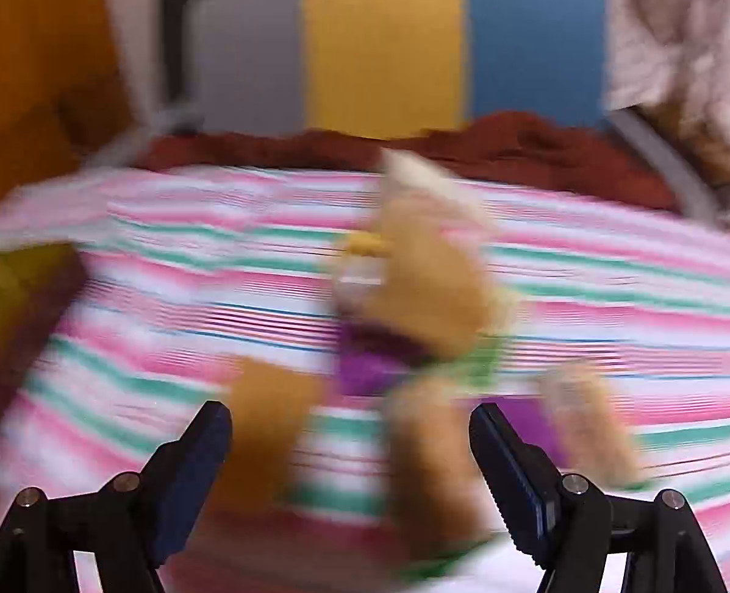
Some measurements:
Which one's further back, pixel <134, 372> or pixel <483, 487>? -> Pixel <134, 372>, it's more distant.
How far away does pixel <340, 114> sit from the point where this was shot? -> About 86.7 cm.
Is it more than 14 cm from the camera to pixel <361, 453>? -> Yes
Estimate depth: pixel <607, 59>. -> Somewhere near 64.8 cm.
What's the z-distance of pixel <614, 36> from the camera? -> Close to 69.6 cm.
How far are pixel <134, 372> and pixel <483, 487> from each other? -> The distance is about 24.6 cm.
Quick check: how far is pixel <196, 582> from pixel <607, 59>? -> Looks like 113.6 cm.
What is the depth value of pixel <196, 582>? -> I'd say 13.8 cm.
